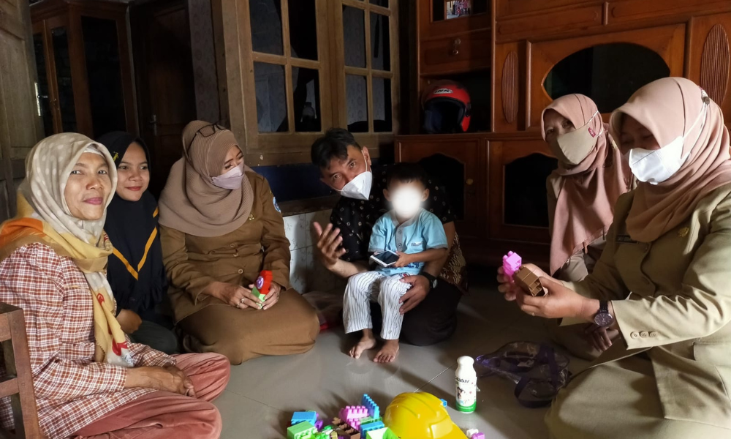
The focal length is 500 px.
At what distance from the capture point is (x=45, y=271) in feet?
4.50

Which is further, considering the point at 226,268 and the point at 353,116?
the point at 353,116

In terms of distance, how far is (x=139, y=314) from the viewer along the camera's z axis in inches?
85.4

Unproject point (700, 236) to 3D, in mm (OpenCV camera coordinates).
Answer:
(868, 44, 1301)

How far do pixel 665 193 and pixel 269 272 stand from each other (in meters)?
1.57

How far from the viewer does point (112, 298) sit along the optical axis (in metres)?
1.65

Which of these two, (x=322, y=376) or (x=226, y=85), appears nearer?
(x=322, y=376)

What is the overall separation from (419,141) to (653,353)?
209cm

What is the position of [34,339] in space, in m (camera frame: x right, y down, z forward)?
(-0.86, 0.31, 1.30)

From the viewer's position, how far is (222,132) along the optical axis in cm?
220

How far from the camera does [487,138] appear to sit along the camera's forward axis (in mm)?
3000

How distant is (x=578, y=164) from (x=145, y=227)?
6.05 feet

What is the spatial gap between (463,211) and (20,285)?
242cm

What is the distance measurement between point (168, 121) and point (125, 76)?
0.58m

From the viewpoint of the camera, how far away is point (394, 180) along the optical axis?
7.41 ft

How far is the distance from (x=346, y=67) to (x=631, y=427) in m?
2.60

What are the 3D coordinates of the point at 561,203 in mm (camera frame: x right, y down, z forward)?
(886, -71, 2268)

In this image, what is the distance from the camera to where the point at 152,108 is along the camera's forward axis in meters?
4.30

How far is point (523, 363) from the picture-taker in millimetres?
2023

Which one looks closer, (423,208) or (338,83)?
(423,208)

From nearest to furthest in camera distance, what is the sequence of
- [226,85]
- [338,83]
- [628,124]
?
[628,124], [226,85], [338,83]

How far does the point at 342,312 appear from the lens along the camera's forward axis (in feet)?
8.54

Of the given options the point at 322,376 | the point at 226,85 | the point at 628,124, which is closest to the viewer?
the point at 628,124
